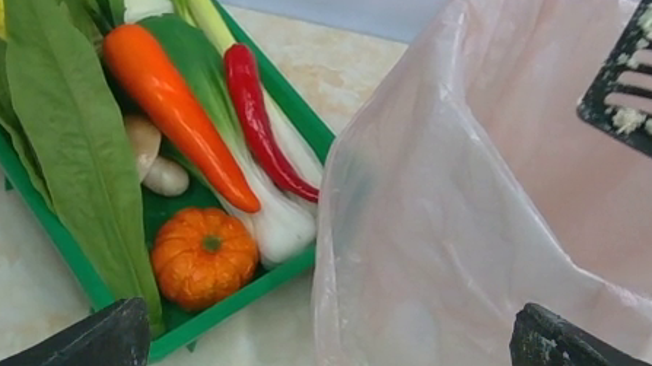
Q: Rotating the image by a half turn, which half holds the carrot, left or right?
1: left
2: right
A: 2
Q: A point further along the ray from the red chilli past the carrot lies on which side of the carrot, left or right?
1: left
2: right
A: 1
